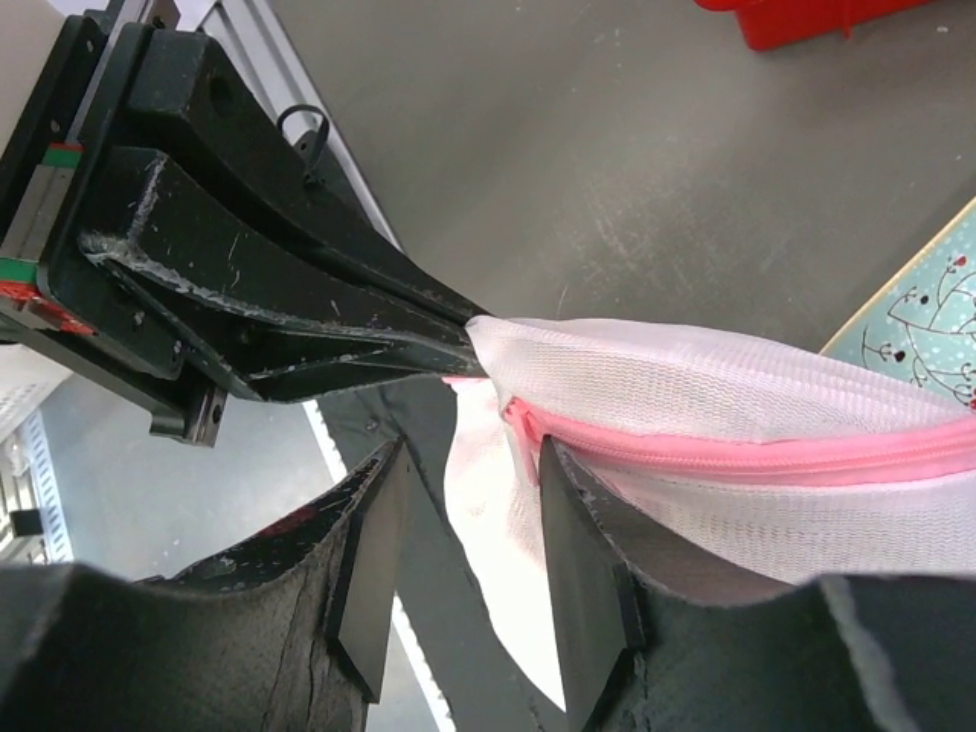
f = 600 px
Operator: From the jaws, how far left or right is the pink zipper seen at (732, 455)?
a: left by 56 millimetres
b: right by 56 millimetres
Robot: b
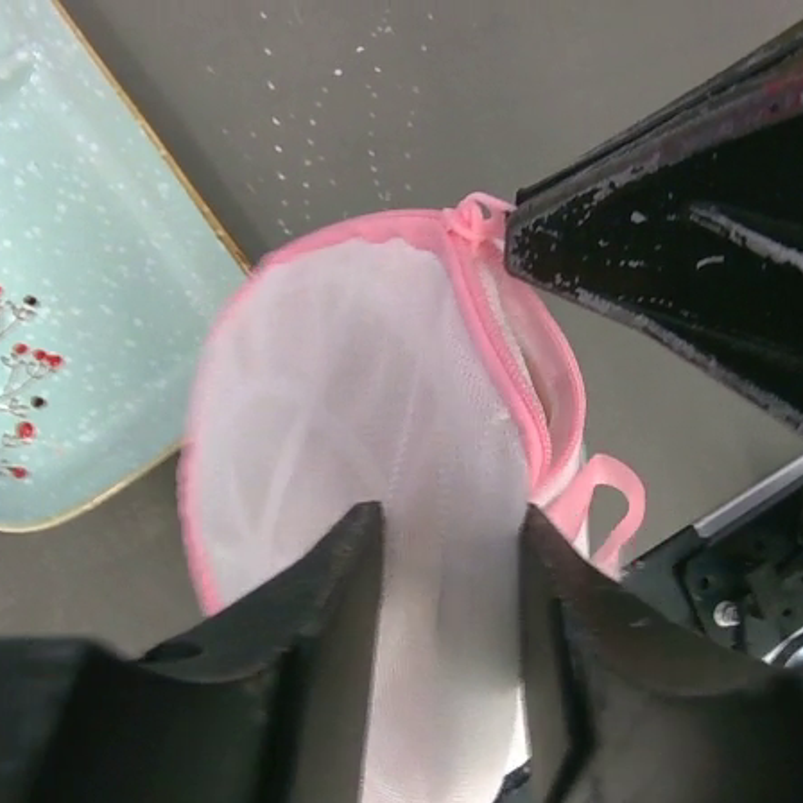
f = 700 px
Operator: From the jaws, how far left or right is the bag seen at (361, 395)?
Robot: Left by 18 millimetres.
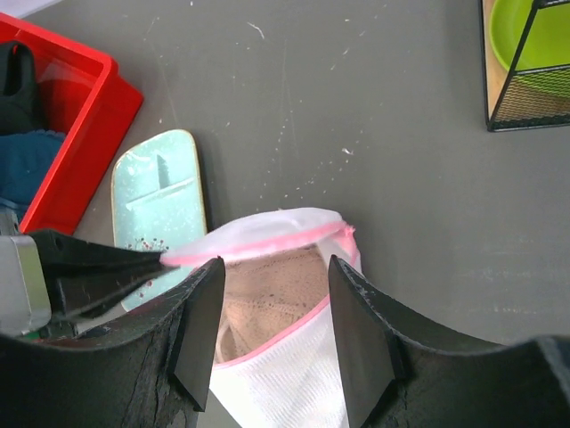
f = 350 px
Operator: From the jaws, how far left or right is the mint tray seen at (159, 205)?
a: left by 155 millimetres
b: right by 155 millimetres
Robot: a
